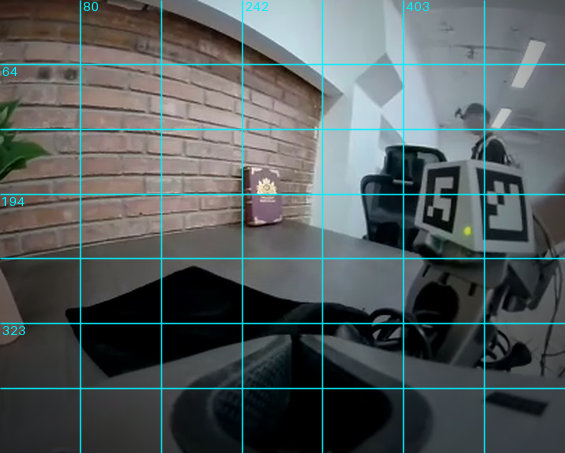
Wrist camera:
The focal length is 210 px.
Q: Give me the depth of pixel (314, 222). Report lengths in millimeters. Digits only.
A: 1197
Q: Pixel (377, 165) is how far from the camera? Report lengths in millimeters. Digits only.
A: 1297
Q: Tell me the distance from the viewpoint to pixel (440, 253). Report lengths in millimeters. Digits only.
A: 156
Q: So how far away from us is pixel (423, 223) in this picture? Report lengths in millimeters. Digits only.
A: 174
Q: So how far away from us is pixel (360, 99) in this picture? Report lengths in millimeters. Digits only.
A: 1000
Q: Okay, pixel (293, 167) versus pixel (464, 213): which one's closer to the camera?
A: pixel (464, 213)
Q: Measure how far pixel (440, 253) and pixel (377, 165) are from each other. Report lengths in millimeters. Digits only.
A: 1320
